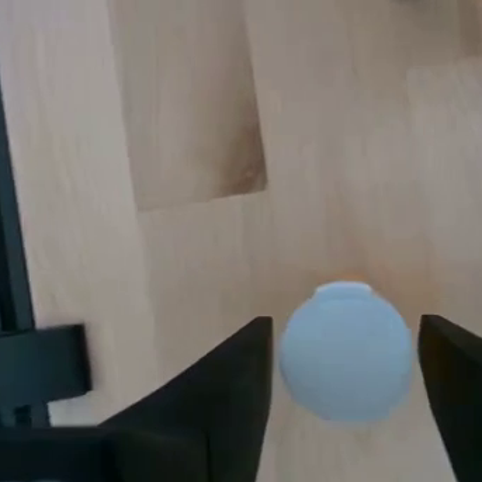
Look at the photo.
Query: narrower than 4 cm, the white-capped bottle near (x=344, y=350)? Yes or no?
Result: yes
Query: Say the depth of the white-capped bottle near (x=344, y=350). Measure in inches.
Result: approximately 3.2 in
